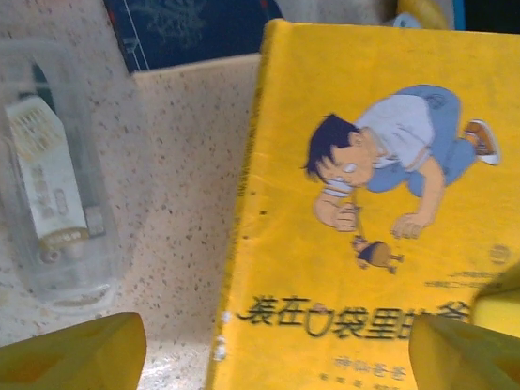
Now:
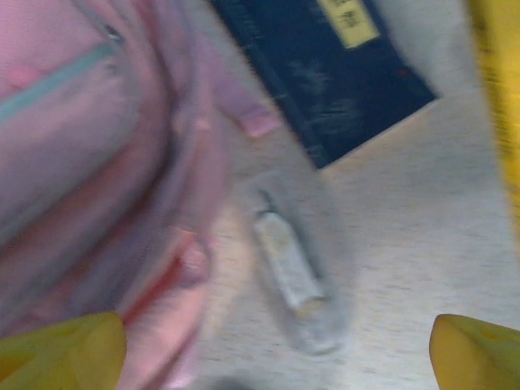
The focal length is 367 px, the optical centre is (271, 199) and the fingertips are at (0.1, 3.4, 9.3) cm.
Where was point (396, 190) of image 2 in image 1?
[222, 131]
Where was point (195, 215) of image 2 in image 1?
out of view
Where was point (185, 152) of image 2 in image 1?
out of view
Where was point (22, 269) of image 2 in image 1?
out of view
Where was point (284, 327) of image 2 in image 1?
[23, 262]
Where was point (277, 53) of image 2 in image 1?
out of view
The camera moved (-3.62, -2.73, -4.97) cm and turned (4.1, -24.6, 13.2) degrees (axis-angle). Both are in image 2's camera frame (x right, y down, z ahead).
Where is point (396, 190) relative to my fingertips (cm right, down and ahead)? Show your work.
Match in image 1: (222, 131)
Lens distortion: small
Without the rotation = (222, 131) rotated by (-4.1, 24.6, -13.2) degrees = (370, 151)
Disparity in y = 151 − 190 = -39 px
Pixels from centre = 151 − 199 = -48 px
Depth = (focal length × move down − pixels from centre × move ahead) / disparity = (367 × (-2.73) − (-48) × (-4.97)) / (-39) = (-1001.91 − 238.56) / (-39) = -1240.47 / (-39) = 31.8 cm
Right of the camera = (x − centre x) × depth / focal length = (396 − 271) × 31.8 / 367 = 10.8 cm
Down from the camera = (y − centre y) × depth / focal length = (190 − 199) × 31.8 / 367 = -0.8 cm
From the fingertips = (right, down, depth) − fingertips = (10.8, -0.8, 31.8) − (0.1, 3.4, 9.3) = (10.7, -4.2, 22.5) cm
If I closed now, would that point be between the fingertips? no
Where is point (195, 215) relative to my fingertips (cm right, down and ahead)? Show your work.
Match in image 1: out of view, so can't triangulate
Depth ≈ 19.6 cm
Right of the camera = (x − centre x) × depth / focal length = (195 − 271) × 19.6 / 367 = -4.1 cm
Down from the camera = (y − centre y) × depth / focal length = (215 − 199) × 19.6 / 367 = 0.9 cm
From the fingertips = (right, down, depth) − fingertips = (-4.1, 0.9, 19.6) − (0.1, 3.4, 9.3) = (-4.2, -2.5, 10.3) cm
If I closed now, would that point be between the fingertips? no
